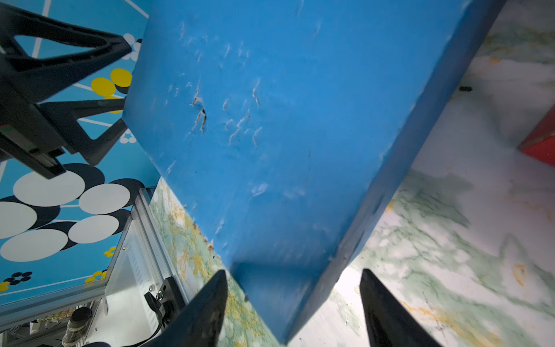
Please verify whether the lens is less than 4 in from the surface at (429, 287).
No.
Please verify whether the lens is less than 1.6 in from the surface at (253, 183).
No.
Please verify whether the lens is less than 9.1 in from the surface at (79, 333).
No.
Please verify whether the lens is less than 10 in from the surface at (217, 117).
Yes.
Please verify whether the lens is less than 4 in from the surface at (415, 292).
No.
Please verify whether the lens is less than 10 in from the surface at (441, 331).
Yes.
